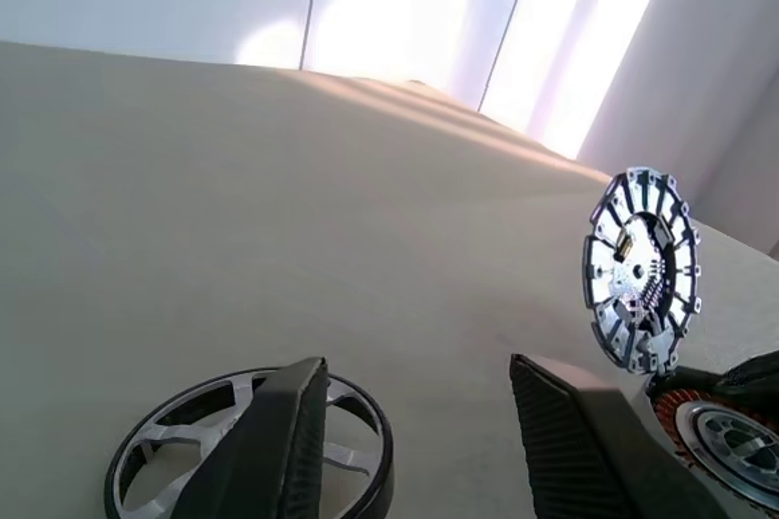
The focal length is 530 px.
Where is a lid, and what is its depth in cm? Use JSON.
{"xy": [640, 267], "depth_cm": 24.1}
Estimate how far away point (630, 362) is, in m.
0.231
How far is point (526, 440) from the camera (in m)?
0.098
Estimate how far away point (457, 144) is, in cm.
66.4
